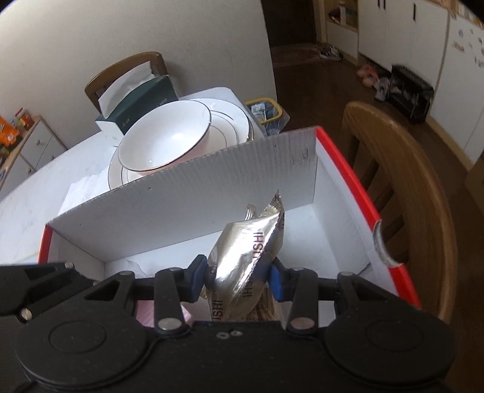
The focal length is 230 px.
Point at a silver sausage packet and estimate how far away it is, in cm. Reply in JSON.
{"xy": [246, 248], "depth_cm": 12.1}
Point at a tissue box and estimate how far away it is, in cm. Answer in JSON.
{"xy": [157, 92], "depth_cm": 36.6}
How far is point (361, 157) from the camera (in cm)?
38.8
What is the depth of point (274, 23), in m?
1.954
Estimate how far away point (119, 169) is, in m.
0.288
